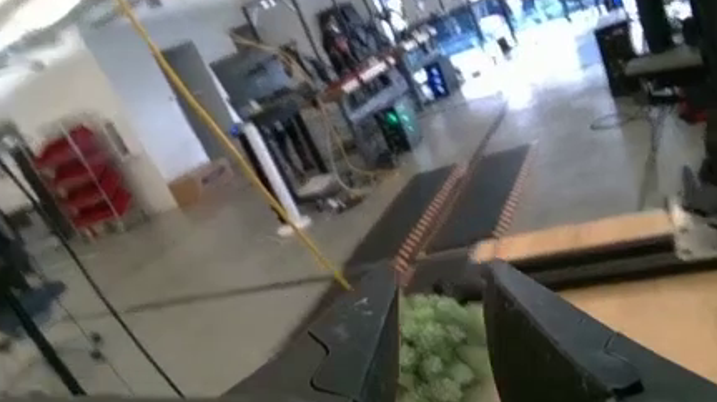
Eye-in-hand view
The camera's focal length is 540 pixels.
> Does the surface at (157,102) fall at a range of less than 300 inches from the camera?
Yes.
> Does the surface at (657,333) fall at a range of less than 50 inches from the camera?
Yes.
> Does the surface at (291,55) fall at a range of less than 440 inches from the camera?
Yes.
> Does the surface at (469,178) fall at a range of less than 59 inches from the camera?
No.
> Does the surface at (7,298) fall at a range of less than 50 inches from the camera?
No.
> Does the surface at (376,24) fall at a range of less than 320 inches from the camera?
Yes.
